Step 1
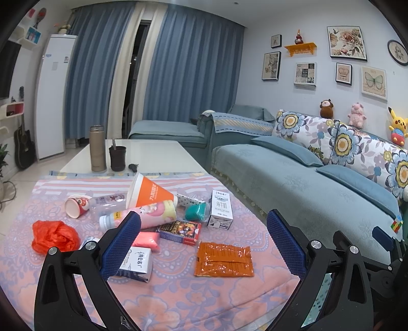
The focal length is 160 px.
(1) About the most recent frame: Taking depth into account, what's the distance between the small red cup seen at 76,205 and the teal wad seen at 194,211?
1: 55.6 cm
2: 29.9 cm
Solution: 2
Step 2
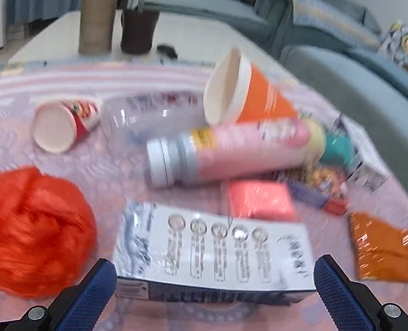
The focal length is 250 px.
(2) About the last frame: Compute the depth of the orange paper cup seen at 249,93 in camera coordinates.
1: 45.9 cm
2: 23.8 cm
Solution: 2
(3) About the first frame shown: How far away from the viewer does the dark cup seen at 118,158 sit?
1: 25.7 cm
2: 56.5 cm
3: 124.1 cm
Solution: 2
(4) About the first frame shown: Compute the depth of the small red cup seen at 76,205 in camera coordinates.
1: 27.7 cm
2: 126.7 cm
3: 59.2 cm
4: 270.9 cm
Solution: 1
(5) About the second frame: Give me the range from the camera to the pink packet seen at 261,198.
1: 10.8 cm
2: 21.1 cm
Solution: 2
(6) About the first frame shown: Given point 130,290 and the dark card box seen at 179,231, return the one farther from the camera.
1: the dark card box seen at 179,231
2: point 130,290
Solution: 1
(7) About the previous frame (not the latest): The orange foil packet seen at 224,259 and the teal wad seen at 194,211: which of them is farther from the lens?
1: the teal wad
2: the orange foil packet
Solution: 1
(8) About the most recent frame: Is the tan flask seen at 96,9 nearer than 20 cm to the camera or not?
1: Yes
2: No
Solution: 2
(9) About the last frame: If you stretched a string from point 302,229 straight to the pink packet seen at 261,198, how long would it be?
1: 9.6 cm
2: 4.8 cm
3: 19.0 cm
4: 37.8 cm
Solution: 2
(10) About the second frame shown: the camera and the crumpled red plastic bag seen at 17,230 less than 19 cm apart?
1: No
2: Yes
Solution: 2
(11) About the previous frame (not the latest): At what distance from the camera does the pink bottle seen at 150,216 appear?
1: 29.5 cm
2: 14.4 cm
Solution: 1
